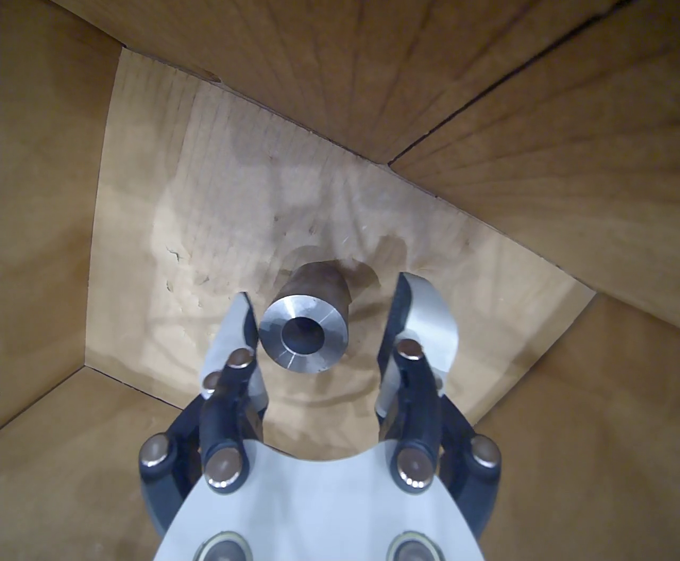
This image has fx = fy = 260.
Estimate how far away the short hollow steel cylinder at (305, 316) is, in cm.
10.2
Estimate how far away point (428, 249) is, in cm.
13.9
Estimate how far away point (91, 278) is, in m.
0.160
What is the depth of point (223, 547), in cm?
4.5
